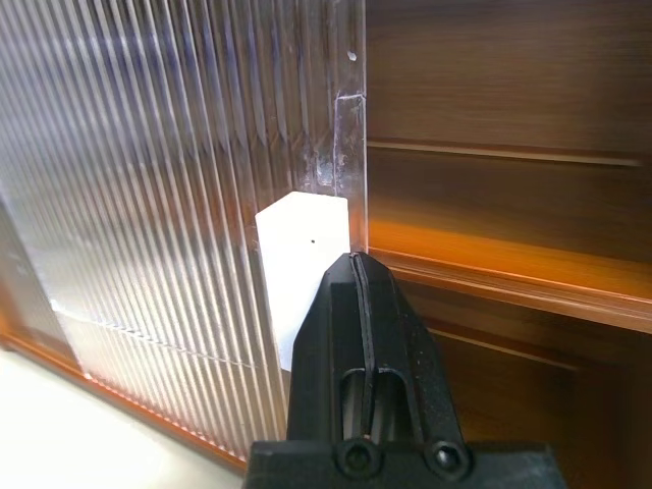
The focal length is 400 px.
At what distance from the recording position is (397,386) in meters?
0.07

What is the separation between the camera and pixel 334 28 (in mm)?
103

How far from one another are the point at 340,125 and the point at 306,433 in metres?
0.07

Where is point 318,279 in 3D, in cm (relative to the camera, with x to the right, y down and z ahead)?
(0.0, 1.0, 10.9)

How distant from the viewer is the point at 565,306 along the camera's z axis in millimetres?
219

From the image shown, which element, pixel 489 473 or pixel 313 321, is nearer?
pixel 489 473

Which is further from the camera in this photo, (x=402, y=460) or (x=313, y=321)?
(x=313, y=321)

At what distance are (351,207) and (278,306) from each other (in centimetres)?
3.7

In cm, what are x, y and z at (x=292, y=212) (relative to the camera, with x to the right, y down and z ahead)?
(-0.8, -0.9, 11.5)

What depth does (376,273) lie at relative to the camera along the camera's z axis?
93 millimetres

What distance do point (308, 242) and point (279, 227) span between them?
0.035 feet

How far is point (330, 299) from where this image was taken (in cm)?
8.6

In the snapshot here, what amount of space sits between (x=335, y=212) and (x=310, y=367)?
0.05m

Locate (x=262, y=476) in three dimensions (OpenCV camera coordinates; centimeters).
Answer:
(-0.8, 3.4, 5.8)

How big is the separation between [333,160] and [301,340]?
52 mm

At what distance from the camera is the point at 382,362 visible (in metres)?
0.07

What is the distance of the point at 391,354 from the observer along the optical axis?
0.07 meters

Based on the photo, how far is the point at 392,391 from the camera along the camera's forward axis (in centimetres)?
6.8

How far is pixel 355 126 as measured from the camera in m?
0.10

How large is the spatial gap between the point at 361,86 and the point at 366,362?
0.07 m
